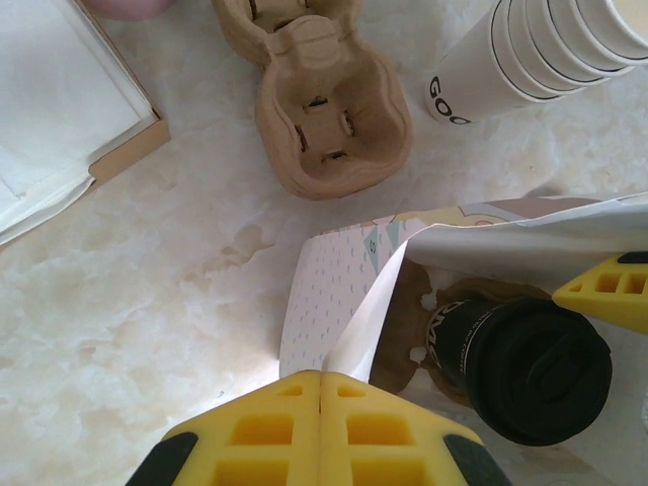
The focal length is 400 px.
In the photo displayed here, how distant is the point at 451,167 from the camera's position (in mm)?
393

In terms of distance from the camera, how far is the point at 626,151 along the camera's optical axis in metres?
0.454

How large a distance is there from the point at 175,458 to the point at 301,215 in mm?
301

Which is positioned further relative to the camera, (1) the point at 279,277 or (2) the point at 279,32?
(1) the point at 279,277

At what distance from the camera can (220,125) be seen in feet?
1.095

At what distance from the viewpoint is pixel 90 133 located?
0.865 ft

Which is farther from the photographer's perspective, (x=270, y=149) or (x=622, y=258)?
(x=270, y=149)

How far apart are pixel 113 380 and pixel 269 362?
12.5 cm

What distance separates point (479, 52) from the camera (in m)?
0.286

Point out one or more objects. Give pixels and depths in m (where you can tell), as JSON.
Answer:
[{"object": "coffee", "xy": [536, 370]}, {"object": "napkin box", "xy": [61, 101], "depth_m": 0.258}]

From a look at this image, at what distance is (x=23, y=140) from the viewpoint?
0.251 m

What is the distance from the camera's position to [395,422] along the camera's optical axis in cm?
7.1

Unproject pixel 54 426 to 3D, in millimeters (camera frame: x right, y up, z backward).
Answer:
(-202, -138, -302)

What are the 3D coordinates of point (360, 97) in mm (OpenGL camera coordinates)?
(34, 115, -309)

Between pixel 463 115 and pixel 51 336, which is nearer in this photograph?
pixel 51 336

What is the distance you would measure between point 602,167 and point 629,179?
0.135 ft

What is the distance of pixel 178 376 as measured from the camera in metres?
0.326

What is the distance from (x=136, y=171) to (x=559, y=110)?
0.431 meters
